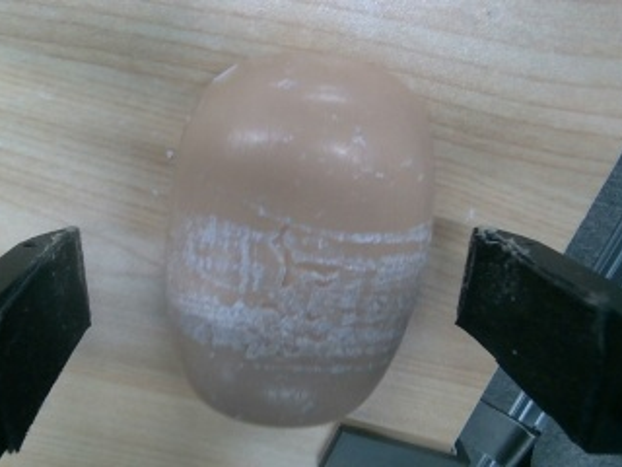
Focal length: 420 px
The soap bar at pixel column 300, row 244 width (metres)? Just the number.
0.051

Actual length of the soap bar at pixel column 300, row 244, please. Report lengths in metres. Just the number.
0.075

